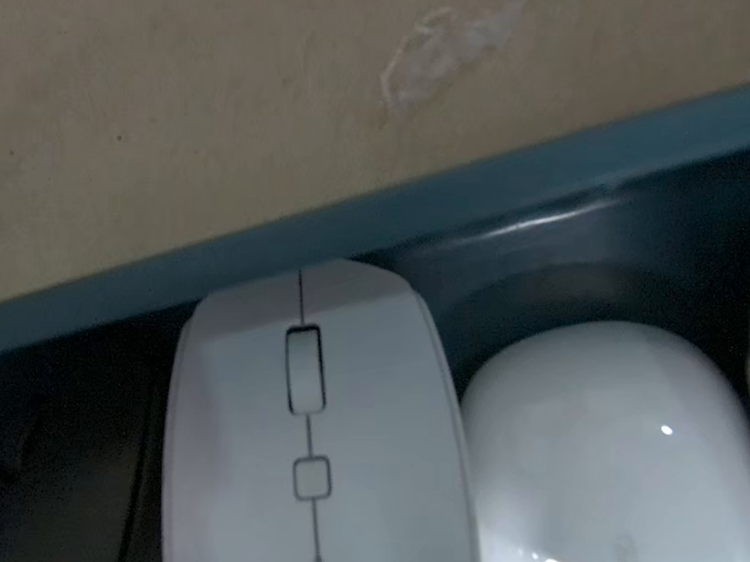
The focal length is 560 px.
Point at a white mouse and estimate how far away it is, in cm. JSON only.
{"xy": [321, 560], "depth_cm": 9.8}
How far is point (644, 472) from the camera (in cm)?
10.4
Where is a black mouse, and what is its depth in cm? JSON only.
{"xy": [43, 504], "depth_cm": 10.9}
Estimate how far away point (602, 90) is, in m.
0.108
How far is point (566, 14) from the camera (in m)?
0.106
